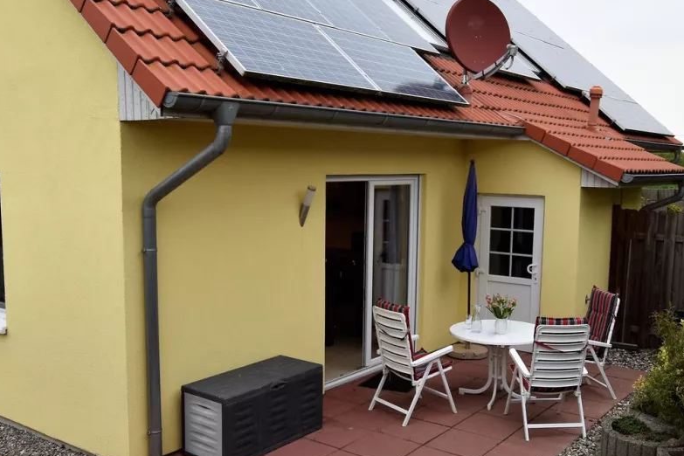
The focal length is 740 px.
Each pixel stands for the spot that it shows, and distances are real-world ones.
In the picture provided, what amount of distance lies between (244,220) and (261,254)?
403 mm

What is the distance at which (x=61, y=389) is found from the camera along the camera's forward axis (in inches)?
259

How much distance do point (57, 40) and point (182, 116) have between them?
158cm

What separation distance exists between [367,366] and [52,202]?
4.29 metres

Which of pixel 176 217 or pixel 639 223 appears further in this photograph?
pixel 639 223

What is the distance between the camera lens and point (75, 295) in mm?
6313

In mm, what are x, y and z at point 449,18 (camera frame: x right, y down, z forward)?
(1326, -2562, 9159)

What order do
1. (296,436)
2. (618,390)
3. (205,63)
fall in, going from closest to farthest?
(205,63), (296,436), (618,390)

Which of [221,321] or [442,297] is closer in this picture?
[221,321]

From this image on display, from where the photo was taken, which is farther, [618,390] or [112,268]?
[618,390]

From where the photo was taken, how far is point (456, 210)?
382 inches

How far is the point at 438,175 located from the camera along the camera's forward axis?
939cm

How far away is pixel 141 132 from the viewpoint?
19.2ft

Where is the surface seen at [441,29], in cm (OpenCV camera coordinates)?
(141, -279, 1048)

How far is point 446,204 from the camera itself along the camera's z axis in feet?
31.4

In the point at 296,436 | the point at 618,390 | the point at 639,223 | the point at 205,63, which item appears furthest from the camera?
the point at 639,223

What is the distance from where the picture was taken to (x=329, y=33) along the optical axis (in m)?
7.29

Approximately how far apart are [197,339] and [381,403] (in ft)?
7.51

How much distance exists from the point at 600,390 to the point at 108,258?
572 cm

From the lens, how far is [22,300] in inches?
271

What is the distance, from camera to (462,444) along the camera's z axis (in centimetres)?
681

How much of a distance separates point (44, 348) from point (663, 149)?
11.4 metres

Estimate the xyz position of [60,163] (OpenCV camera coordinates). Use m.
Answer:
(-2.36, -0.53, 6.27)
